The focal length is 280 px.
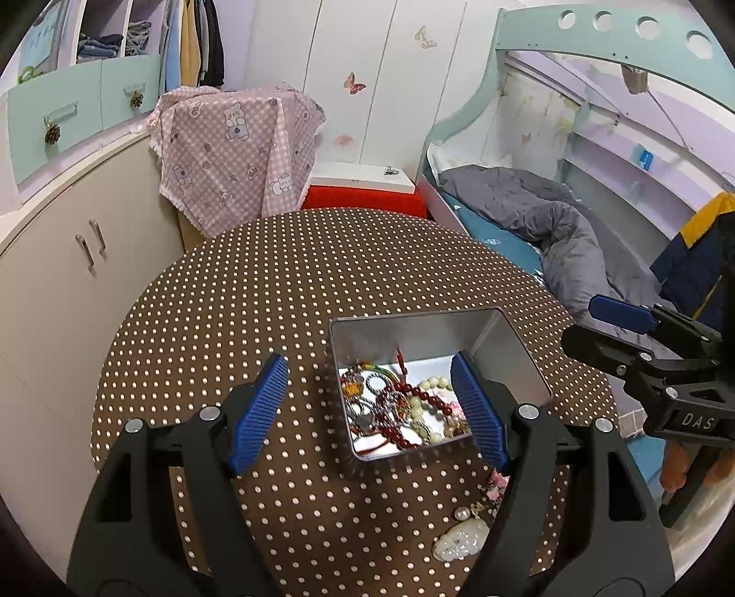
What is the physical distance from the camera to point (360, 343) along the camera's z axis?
20.5 cm

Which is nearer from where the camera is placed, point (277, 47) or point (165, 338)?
point (165, 338)

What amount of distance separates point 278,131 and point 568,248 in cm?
106.2

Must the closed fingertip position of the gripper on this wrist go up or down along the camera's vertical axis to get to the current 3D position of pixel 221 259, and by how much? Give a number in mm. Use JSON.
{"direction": "up", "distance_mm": 64}

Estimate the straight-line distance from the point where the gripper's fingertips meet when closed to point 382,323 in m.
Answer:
0.066

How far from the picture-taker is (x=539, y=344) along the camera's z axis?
0.287m

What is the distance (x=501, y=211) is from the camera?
116.4 centimetres

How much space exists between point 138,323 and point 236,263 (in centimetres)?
13.4

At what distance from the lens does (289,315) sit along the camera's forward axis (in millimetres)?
263

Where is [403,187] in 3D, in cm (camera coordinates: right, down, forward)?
(18.0, -50.7, 142.7)

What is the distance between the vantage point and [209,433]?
6.0 cm

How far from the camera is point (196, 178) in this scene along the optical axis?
82.8 cm

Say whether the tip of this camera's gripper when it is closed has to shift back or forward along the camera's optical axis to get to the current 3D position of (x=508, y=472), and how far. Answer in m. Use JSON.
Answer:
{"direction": "back", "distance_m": 0.075}

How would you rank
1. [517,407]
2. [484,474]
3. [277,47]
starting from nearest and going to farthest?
[517,407] < [484,474] < [277,47]

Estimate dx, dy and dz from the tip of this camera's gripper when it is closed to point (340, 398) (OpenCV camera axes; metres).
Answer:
(-0.015, 0.026, 0.013)

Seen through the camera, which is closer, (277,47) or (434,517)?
(434,517)

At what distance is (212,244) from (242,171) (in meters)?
0.662

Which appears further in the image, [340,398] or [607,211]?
[607,211]

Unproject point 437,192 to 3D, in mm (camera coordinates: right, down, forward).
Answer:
(364, -488, 1432)

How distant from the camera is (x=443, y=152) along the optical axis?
1.518 meters

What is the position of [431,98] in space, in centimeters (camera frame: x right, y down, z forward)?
(36.5, -107.7, 137.1)

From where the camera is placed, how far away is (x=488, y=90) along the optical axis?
4.306 ft

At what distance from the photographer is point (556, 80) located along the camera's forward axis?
1.200 metres

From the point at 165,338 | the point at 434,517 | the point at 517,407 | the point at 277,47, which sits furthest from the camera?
the point at 277,47

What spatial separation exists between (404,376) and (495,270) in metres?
0.243

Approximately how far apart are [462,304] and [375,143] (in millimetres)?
1488

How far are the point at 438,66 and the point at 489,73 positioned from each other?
32.2 centimetres
